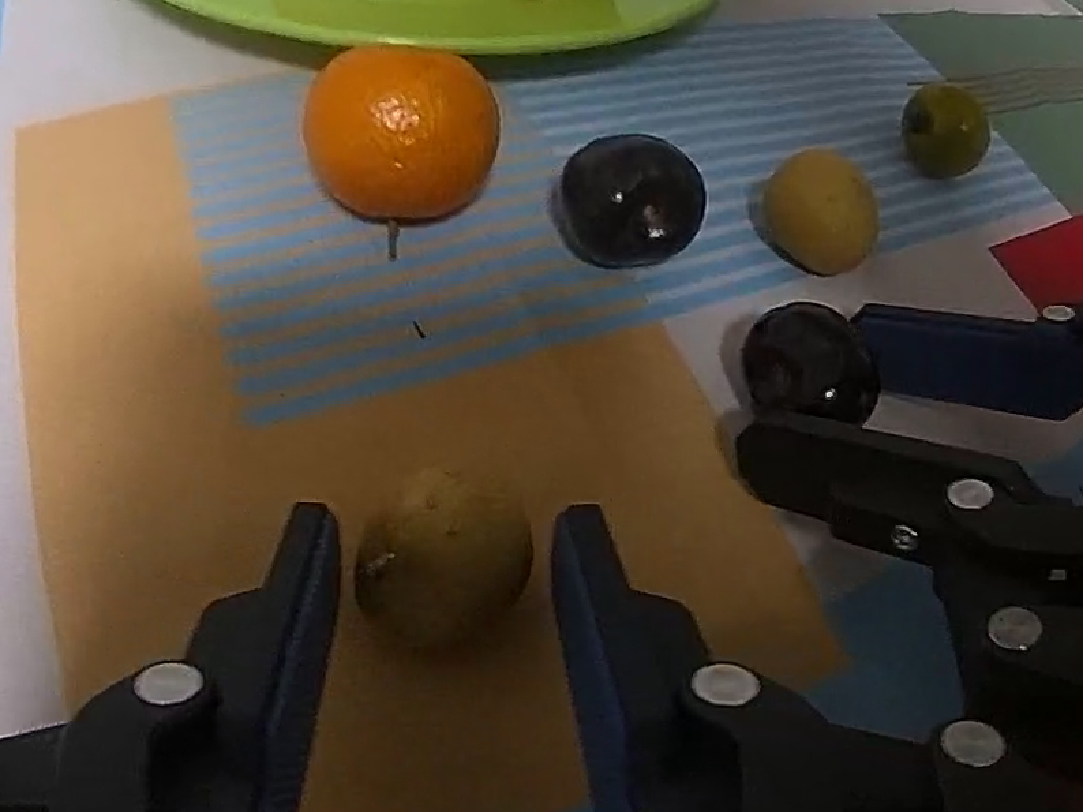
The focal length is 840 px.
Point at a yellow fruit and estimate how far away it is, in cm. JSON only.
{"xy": [820, 209], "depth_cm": 17.0}
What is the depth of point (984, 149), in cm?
20.3
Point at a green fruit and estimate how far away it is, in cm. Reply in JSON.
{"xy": [947, 127], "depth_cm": 20.0}
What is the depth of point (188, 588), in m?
0.13
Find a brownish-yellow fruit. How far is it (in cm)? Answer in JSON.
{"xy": [445, 575], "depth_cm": 11.2}
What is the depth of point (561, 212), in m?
0.17
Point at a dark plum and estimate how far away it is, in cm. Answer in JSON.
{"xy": [629, 202], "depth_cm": 16.2}
